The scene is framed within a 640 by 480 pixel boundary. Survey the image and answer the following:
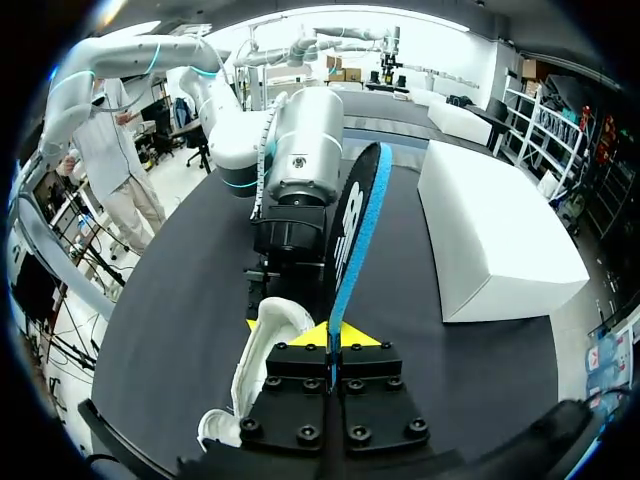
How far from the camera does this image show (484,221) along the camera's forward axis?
0.23 m

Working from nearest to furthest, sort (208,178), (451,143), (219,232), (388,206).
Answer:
(219,232)
(388,206)
(208,178)
(451,143)

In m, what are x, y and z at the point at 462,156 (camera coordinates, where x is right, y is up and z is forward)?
(0.281, 0.198, 0.372)

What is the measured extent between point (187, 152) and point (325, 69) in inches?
117.35

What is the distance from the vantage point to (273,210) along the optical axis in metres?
0.22

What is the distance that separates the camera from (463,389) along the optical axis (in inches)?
8.29

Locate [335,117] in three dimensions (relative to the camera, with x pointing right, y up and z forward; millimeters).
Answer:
(1, 186, 263)

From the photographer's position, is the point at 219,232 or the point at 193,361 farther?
the point at 219,232

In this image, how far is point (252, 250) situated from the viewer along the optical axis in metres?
0.38

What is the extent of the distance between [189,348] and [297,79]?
14.650 feet

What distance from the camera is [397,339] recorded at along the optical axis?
0.900ft

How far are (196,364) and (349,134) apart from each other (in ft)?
3.31

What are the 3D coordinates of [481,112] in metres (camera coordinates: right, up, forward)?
(2.321, 2.120, 2.211)

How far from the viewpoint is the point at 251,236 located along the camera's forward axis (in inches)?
15.96

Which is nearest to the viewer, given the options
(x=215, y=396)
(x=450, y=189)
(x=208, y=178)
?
(x=215, y=396)

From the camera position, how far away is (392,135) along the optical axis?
33.65 inches

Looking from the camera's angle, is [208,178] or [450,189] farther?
[208,178]

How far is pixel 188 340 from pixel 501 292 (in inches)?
18.17

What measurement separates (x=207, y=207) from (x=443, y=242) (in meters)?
0.55

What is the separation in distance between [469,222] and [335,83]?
13.798 feet

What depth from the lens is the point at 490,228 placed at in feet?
0.73

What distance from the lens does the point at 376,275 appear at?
0.35 m

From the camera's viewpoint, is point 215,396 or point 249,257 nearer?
point 215,396
